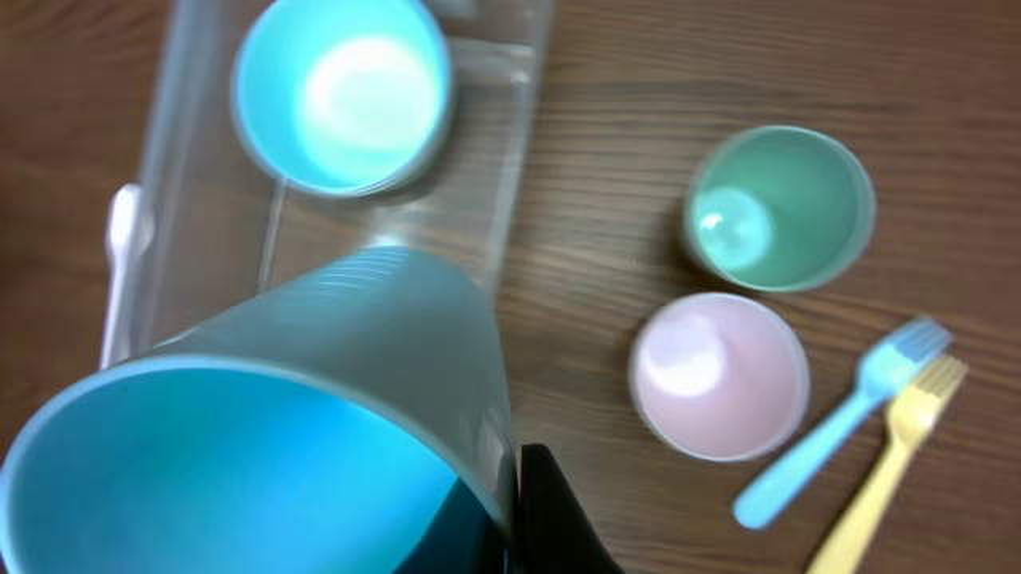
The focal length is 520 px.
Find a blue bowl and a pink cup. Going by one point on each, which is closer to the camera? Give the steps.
Blue bowl: pixel (342, 72), depth ≈ 32.2 cm
Pink cup: pixel (718, 356), depth ≈ 24.5 cm
Depths: 24.5 < 32.2
Closer to the camera: pink cup
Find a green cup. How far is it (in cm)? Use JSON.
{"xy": [782, 198], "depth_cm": 28.9}
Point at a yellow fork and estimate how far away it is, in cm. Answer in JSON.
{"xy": [913, 413], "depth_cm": 29.6}
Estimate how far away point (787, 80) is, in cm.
31.4
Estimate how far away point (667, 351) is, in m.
0.244
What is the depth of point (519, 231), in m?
0.334
